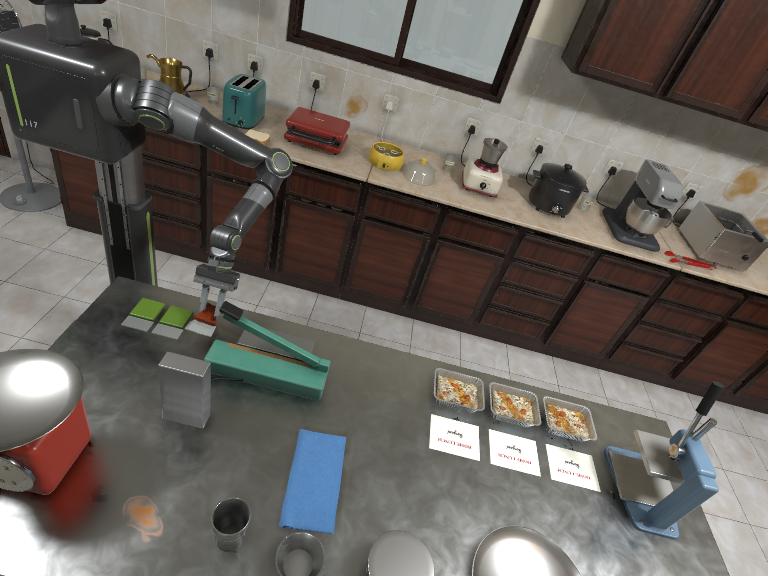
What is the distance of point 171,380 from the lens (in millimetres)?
1038

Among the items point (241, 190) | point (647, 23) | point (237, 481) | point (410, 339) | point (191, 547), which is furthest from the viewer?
point (410, 339)

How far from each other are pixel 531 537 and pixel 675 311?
6.606ft

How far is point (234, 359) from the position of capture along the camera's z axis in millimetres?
1251

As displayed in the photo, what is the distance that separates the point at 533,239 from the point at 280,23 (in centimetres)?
172.7

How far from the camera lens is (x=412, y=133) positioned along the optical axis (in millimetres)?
2743

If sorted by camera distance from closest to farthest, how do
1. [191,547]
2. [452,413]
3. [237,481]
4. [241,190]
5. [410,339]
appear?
1. [191,547]
2. [237,481]
3. [452,413]
4. [241,190]
5. [410,339]

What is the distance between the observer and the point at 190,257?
2838 mm

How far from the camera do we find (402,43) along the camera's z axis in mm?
2502

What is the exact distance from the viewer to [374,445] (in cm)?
122.0

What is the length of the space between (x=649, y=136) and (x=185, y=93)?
250.7 centimetres

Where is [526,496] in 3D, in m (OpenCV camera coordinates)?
(0.364, 0.532, 1.213)

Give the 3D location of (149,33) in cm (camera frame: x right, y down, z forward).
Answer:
(-127.7, -138.6, 258.8)

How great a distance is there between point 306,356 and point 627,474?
94.2 centimetres

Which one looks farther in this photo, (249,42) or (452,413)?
(249,42)

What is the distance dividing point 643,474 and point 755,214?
2.26 meters

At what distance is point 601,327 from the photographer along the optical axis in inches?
108.45

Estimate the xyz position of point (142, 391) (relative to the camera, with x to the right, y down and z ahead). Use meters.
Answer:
(-0.599, 0.257, 1.179)

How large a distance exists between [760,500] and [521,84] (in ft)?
8.25

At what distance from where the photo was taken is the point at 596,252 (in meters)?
2.48

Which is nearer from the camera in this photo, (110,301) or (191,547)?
(191,547)

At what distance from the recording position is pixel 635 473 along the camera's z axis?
132.4 centimetres

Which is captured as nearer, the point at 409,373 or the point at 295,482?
the point at 295,482
